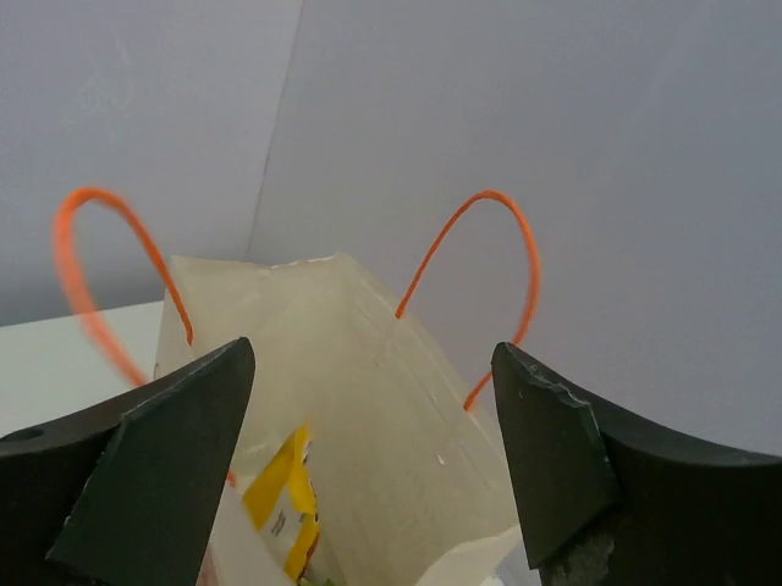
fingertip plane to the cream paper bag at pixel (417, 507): 0.6cm
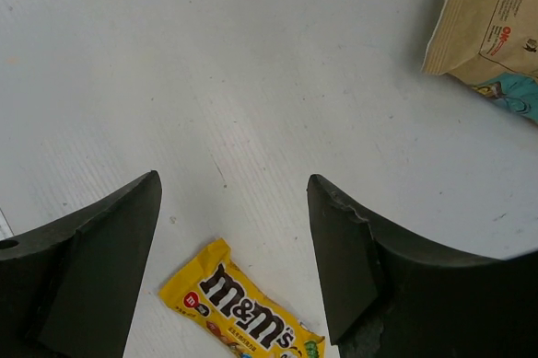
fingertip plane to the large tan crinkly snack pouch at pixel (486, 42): 14.2cm
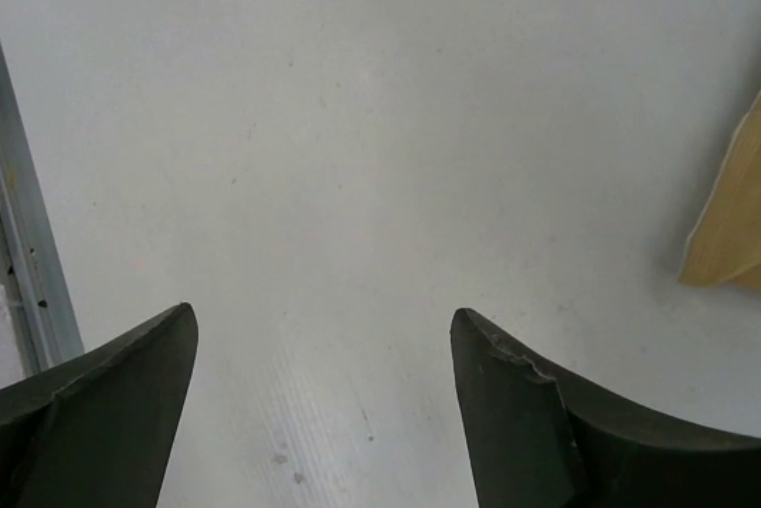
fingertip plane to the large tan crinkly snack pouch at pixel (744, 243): 8.4cm
